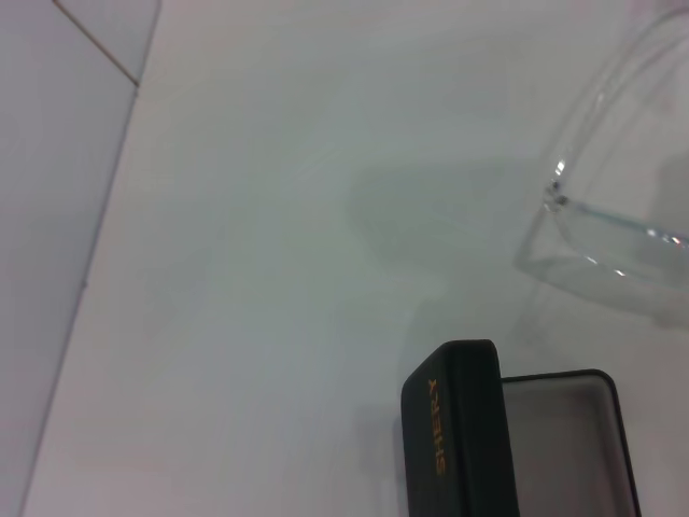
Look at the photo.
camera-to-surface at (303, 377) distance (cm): 31.2
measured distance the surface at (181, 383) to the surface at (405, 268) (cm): 12.9
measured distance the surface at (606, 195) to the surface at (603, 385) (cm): 8.7
